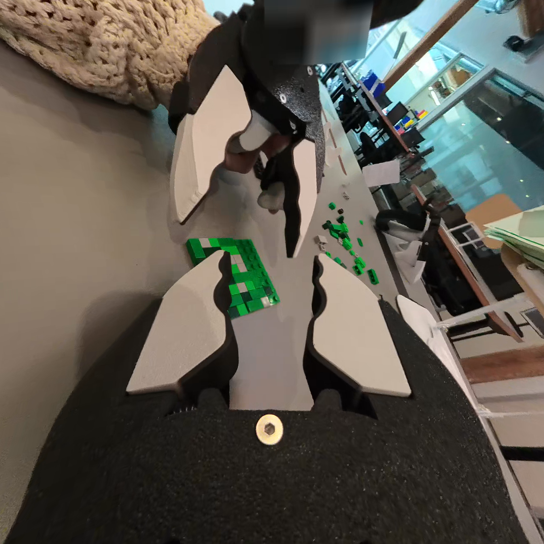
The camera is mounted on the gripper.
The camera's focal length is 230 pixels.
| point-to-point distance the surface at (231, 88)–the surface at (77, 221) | 11.5 cm |
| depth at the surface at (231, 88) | 13.2 cm |
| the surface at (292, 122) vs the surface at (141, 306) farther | the surface at (292, 122) |
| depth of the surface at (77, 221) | 12.6 cm |
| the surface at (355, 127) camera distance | 373.2 cm |
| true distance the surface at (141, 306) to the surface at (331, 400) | 11.3 cm |
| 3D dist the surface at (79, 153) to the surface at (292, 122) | 14.3 cm |
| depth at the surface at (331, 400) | 5.8 cm |
